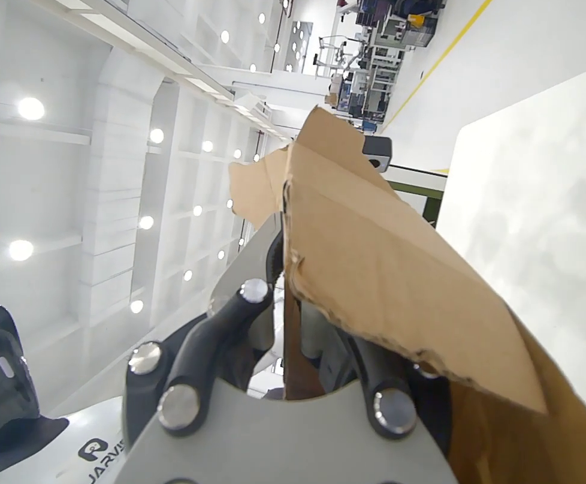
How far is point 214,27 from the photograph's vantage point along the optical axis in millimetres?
4816

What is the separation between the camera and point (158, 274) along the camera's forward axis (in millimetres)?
5356

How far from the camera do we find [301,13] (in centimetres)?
603.5

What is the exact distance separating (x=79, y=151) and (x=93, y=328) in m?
2.647

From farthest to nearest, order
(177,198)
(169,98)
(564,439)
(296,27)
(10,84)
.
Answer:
(296,27), (177,198), (169,98), (10,84), (564,439)

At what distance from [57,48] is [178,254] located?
12.608 ft

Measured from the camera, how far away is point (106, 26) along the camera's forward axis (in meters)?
3.096

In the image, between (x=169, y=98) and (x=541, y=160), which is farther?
(x=169, y=98)

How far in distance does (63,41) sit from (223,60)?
3.054 metres

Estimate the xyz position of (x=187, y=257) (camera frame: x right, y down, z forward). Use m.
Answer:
(-2.277, 0.290, 6.111)

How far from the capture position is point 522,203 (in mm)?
382

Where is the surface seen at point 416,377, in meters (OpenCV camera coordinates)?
(0.030, 0.033, 0.071)

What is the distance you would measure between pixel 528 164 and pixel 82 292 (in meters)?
5.248

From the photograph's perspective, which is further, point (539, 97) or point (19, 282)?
point (19, 282)

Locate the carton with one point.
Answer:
(380, 267)

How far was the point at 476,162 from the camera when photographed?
0.522m

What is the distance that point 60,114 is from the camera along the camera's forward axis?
333.3cm

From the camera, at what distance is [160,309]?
568.1cm
